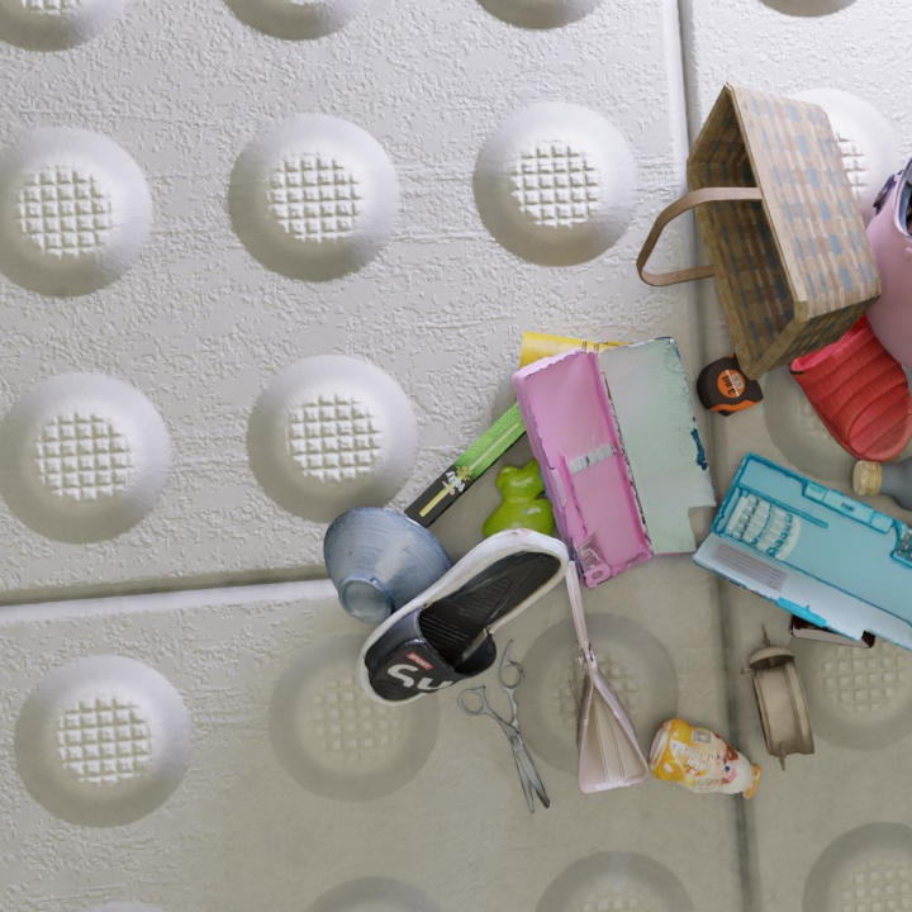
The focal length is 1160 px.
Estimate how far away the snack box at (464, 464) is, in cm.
112.6
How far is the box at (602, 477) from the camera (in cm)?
111.3
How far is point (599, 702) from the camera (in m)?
1.059
